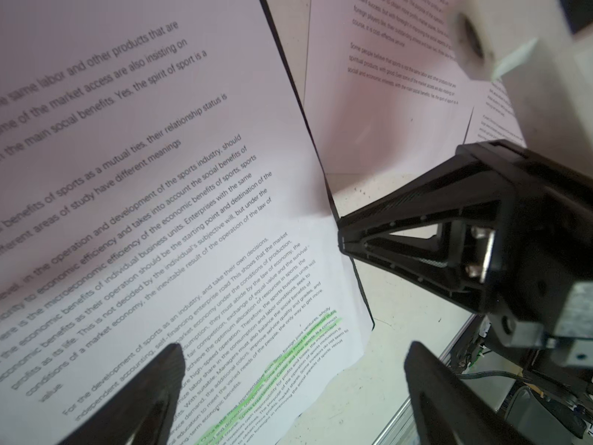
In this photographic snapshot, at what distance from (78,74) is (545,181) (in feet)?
0.633

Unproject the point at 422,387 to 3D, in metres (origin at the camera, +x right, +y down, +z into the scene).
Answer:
(0.042, 0.051, 0.084)

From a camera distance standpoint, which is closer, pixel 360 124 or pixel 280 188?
pixel 280 188

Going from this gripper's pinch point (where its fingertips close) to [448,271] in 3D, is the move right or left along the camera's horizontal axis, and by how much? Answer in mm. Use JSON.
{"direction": "right", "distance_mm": 86}

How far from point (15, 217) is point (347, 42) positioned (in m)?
0.187

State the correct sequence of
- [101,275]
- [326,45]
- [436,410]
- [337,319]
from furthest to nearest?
[337,319] > [326,45] > [101,275] > [436,410]

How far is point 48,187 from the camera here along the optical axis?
3.73 inches

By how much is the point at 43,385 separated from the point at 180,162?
0.367ft

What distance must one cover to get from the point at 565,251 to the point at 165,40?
17.8 cm

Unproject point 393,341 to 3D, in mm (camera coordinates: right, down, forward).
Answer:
(111, 128, 291)

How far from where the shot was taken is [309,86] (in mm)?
150

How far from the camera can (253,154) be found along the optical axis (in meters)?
0.139

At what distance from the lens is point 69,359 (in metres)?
0.112

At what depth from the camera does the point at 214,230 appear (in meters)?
0.137

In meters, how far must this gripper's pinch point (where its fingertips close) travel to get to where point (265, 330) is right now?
0.086

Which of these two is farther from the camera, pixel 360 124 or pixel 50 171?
pixel 360 124

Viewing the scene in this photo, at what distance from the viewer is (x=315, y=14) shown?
141 millimetres

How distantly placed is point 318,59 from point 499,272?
14.2 cm

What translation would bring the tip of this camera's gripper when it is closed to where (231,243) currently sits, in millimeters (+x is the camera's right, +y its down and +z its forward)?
(-35, -38, 50)

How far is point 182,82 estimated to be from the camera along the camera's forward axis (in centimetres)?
11.2

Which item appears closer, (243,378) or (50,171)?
(50,171)

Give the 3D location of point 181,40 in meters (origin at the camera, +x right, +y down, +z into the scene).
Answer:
(-0.051, -0.075, 0.108)

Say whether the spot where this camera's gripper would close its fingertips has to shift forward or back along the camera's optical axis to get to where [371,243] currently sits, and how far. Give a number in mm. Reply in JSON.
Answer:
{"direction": "forward", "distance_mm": 52}

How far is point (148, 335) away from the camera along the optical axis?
0.427ft

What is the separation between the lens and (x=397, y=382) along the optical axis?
32.6cm

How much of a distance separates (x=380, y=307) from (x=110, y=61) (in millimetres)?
268

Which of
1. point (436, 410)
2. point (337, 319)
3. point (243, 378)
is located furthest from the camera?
point (337, 319)
